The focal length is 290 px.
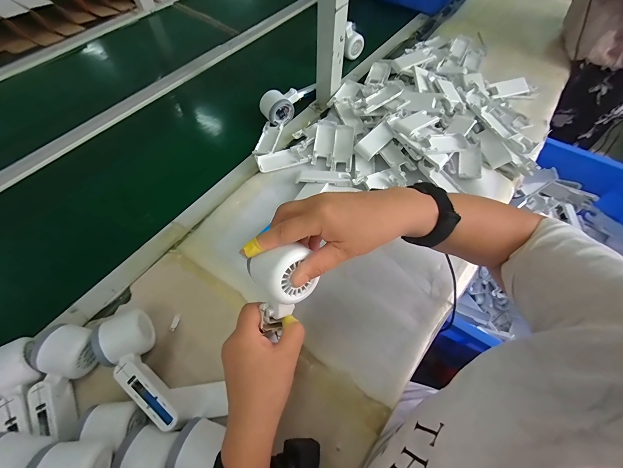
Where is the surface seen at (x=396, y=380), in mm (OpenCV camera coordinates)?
(113, 196, 386)

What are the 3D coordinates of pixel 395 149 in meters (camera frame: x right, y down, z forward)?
(0.159, -0.161, 0.550)

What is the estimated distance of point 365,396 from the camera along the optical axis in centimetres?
37.8

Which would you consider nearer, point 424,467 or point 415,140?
point 424,467

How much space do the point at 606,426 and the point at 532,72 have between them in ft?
2.74

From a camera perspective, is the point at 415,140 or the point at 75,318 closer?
the point at 75,318

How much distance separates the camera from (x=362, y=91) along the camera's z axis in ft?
2.03

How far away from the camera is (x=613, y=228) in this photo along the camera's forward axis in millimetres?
671

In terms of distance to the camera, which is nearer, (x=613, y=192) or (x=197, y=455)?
(x=197, y=455)

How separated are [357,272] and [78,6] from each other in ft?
3.30

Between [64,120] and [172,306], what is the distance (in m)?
1.47

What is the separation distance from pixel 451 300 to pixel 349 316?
157 mm

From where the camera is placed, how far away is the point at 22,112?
1.24 m

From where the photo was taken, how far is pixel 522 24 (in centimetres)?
84.7

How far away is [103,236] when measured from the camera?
1.10 m

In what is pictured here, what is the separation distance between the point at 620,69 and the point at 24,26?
4.585ft

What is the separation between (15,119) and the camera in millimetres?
1224

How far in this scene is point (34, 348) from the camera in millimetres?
362

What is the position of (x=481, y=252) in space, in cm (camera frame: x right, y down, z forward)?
(19.3, 2.2, 33.0)

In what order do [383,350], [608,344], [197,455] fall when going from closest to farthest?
[608,344]
[197,455]
[383,350]

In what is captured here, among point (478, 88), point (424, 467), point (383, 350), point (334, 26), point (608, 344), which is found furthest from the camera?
point (478, 88)

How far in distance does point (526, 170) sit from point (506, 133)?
80mm

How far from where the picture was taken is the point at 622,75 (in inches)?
25.54
